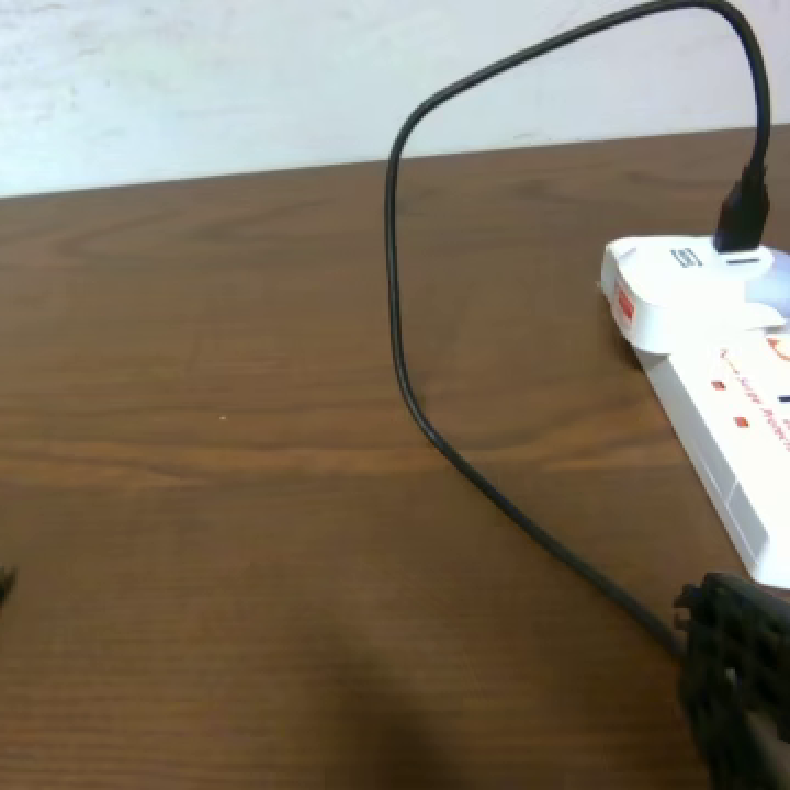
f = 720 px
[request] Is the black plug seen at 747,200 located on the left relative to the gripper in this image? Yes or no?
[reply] no
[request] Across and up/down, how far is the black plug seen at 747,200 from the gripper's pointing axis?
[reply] 174 mm right, then 23 mm up
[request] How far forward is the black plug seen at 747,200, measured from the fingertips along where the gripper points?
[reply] 222 mm
